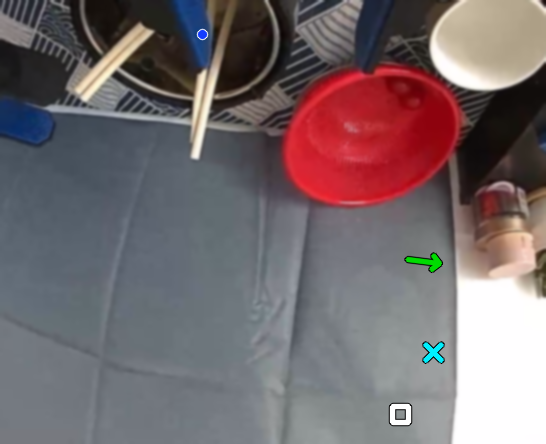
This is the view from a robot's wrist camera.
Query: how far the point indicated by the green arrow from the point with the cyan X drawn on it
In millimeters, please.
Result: 104 millimeters
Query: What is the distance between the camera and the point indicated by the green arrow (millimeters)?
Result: 417 millimeters
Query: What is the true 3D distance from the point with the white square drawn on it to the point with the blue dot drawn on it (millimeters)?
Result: 391 millimeters
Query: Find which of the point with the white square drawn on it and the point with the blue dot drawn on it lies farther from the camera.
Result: the point with the white square drawn on it
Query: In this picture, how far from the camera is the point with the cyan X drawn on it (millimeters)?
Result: 378 millimeters
